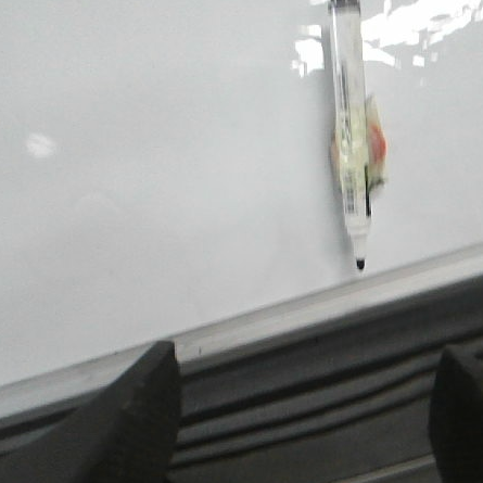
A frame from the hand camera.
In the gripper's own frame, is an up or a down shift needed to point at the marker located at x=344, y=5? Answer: Up.
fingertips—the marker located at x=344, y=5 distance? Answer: Roughly 19.9 cm.
